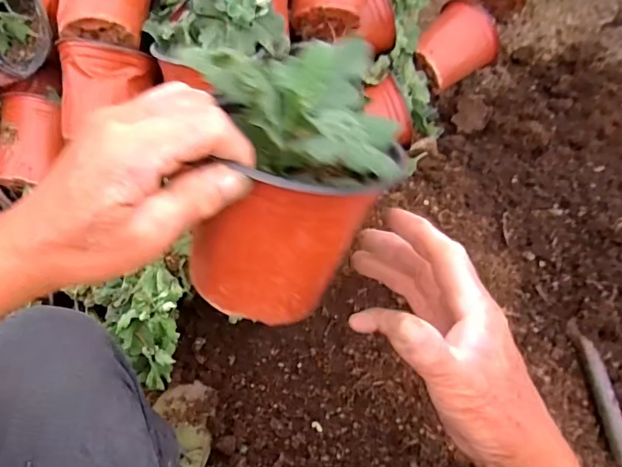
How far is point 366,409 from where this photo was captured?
605 mm

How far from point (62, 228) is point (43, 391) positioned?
145 mm

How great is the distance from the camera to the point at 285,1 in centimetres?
64.2

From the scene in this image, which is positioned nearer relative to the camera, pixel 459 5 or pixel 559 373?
pixel 559 373

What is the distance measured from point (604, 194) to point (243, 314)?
0.616 metres

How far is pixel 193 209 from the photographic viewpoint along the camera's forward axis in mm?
228

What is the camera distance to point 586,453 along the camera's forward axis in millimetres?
570

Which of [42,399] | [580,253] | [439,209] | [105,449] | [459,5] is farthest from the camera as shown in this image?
[459,5]

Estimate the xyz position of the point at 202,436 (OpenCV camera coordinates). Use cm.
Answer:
(-15.5, 28.5, 63.4)

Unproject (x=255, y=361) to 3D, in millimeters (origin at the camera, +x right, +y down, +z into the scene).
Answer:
(-83, 180, 651)

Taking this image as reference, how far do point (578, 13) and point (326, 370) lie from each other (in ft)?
2.787

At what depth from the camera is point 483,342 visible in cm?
28.7

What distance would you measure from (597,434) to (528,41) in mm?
728

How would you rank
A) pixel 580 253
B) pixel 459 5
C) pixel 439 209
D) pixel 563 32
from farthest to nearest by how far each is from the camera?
pixel 563 32
pixel 459 5
pixel 439 209
pixel 580 253

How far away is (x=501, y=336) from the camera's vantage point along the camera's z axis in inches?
11.50

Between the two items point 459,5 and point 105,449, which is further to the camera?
point 459,5

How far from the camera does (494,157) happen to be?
0.848 m

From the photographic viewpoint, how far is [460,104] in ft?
2.879

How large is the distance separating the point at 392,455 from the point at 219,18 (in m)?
0.585

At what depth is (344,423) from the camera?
0.620 metres

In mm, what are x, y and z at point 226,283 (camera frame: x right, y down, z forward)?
(-57, 33, 300)

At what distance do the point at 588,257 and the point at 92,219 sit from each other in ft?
2.044

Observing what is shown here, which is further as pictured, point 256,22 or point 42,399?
point 256,22
